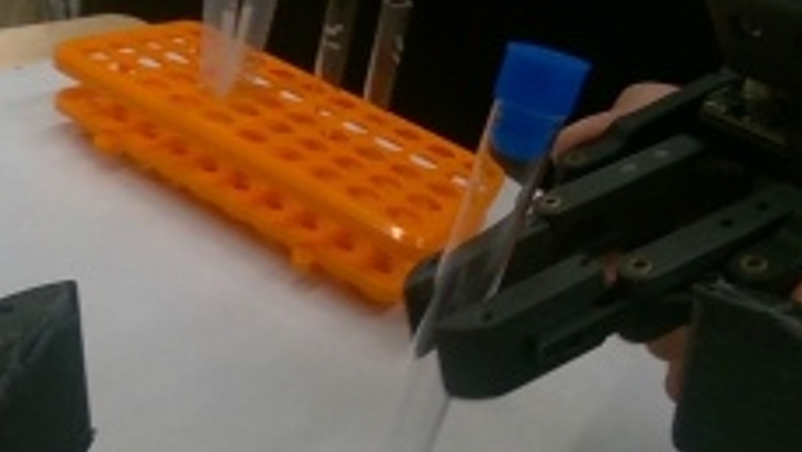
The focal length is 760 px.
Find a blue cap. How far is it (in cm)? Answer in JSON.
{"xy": [537, 82], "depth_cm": 14.8}
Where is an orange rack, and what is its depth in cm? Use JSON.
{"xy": [306, 162], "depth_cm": 37.1}
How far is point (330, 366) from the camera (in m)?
0.331
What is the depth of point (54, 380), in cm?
8.8
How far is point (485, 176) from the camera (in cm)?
15.9
